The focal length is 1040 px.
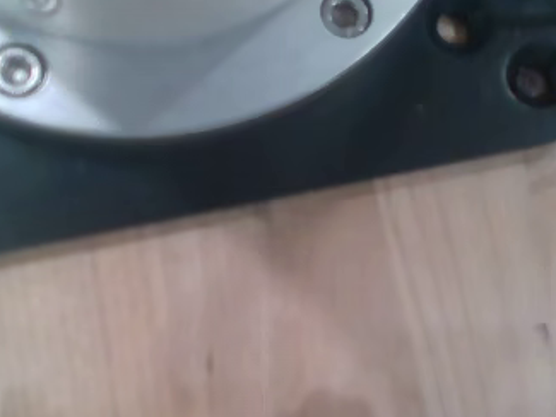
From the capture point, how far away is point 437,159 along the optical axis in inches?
7.32

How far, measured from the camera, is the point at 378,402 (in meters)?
0.185

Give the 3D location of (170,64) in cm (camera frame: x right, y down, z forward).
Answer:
(-1.5, -2.0, 14.1)

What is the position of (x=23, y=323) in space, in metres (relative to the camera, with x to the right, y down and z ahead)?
(-0.043, 0.020, 0.181)

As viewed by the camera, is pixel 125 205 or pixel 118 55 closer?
pixel 118 55

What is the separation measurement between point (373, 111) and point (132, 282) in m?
0.052

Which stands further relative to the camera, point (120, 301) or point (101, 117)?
point (120, 301)

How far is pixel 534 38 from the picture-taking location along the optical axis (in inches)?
7.45

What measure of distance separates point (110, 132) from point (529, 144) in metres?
0.076

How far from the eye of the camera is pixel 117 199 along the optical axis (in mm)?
167

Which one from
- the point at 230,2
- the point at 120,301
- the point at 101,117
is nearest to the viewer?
the point at 230,2

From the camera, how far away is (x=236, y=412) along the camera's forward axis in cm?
18.3

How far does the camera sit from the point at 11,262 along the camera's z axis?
18.2cm

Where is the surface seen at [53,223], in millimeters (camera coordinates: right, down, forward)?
(-38, 2, 179)

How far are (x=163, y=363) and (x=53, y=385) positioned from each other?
0.019m

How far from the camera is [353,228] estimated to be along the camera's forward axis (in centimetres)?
18.8

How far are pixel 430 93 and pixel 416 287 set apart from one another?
35 millimetres

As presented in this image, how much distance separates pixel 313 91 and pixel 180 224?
0.037 m

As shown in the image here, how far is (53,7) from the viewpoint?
118 millimetres

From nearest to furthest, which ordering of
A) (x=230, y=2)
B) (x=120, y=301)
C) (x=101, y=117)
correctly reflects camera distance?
(x=230, y=2)
(x=101, y=117)
(x=120, y=301)

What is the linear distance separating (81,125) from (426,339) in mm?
72

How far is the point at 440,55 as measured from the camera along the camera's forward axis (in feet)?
0.563
